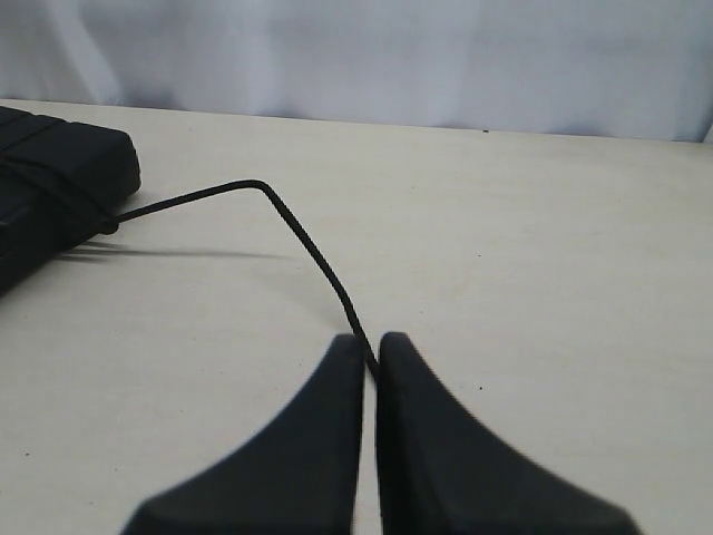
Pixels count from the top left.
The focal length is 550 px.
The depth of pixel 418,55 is 0.66 metres.
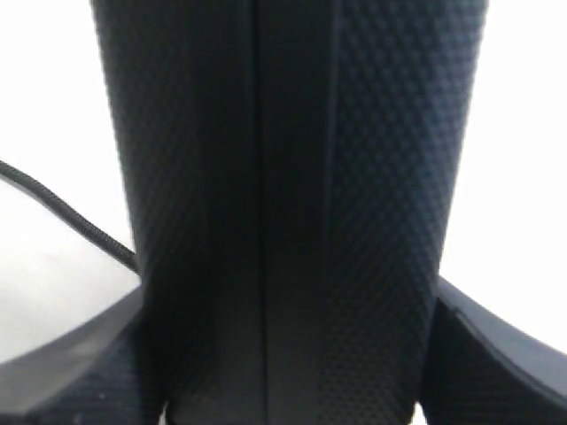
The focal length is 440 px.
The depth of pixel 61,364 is 0.07 metres.
